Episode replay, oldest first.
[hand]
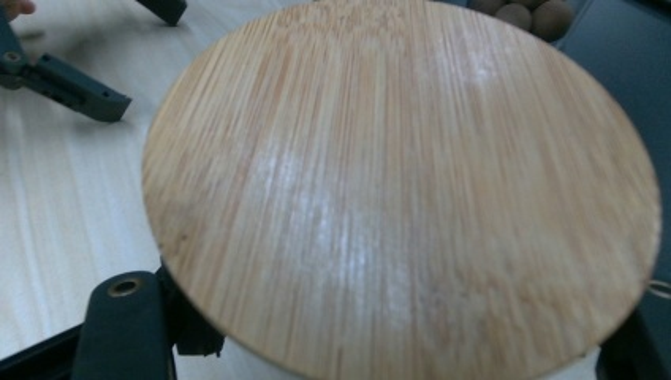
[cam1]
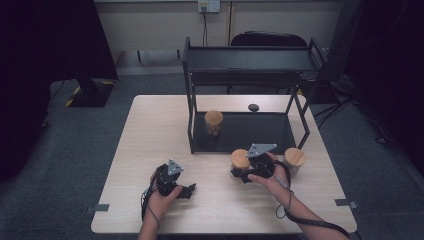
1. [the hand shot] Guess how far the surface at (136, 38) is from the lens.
24.0 cm
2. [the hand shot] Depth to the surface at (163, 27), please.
24.6 cm
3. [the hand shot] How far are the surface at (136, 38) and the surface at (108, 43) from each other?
1.9 cm
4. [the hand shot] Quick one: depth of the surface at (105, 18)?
25.3 cm
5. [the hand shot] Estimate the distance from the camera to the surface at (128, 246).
15.2 cm
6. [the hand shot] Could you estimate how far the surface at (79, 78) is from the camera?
16.9 cm
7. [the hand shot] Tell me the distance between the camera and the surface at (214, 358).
12.7 cm
